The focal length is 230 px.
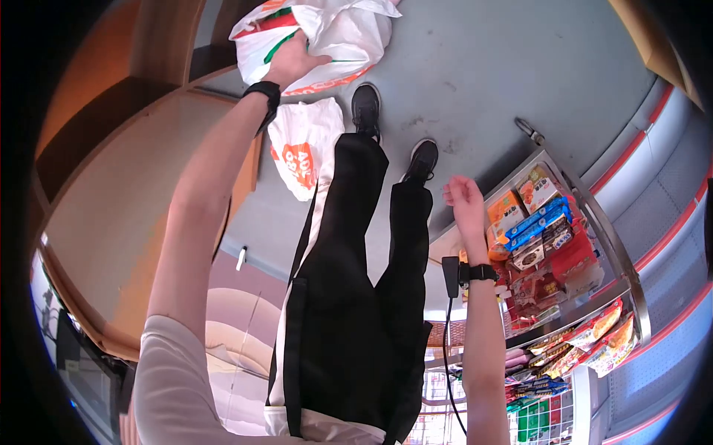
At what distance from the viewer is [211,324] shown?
1.209 metres

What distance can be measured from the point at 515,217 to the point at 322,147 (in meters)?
0.700

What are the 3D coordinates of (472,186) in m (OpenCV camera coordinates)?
(0.190, -0.082, 0.407)

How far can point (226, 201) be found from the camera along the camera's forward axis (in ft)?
0.742

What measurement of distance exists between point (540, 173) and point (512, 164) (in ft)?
0.725

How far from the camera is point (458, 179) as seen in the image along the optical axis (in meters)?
0.435

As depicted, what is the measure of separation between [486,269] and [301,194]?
82.3cm

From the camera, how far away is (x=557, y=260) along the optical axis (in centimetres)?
54.2

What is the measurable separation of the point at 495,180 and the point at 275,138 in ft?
2.980

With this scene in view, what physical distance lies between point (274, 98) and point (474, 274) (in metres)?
0.416

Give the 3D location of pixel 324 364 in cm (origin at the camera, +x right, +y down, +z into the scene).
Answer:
(-8.7, 23.6, 34.2)

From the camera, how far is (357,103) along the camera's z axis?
2.193 feet

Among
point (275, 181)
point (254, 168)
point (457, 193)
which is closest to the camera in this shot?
point (457, 193)

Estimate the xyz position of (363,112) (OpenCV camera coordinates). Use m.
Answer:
(-0.035, -0.379, 0.672)

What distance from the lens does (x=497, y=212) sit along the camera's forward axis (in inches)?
28.42

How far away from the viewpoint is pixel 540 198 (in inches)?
21.97

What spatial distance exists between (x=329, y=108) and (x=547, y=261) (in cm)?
91.9

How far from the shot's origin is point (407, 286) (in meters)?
0.488

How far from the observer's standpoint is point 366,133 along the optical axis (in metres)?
0.680

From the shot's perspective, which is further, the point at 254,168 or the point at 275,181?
the point at 275,181

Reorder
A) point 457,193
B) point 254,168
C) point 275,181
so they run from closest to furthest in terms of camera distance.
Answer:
point 457,193 < point 254,168 < point 275,181
